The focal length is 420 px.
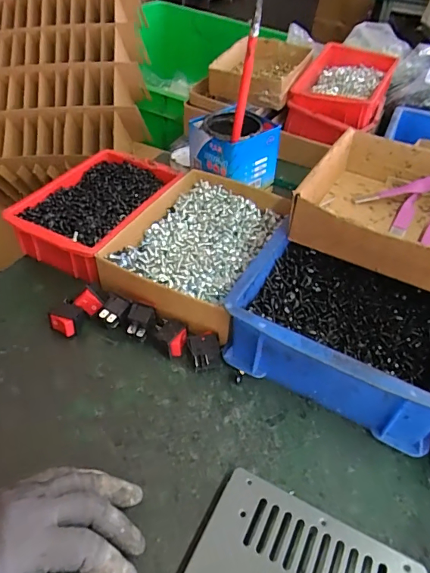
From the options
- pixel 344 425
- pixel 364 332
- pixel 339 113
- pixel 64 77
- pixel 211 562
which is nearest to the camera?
pixel 211 562

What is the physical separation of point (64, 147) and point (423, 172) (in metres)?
0.600

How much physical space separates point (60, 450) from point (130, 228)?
0.242 metres

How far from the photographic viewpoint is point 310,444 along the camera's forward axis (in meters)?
0.370

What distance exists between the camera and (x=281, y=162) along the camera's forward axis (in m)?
0.712

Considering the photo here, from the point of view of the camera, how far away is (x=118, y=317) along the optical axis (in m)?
0.428

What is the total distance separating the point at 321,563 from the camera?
0.294 m

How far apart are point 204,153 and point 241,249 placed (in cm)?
15.8

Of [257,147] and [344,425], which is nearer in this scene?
[344,425]

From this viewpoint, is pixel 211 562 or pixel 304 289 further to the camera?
pixel 304 289

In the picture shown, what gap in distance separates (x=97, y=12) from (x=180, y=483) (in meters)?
0.856

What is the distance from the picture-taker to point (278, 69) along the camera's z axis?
75.5cm

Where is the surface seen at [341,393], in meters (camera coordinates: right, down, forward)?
(0.110, 0.093, 0.368)

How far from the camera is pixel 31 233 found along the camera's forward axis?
1.522ft

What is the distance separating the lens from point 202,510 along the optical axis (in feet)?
1.074

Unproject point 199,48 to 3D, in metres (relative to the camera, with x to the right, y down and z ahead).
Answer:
(-0.050, -0.770, 1.368)

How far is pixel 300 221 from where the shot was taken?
414 mm

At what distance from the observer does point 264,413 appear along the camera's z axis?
1.273 ft

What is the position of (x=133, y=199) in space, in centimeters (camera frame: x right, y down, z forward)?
(-9.9, -10.6, 51.4)

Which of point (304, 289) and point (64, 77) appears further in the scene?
point (64, 77)

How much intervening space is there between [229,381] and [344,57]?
2.141ft

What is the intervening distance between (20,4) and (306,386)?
956 millimetres

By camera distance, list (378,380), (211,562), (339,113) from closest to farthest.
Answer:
(211,562)
(378,380)
(339,113)
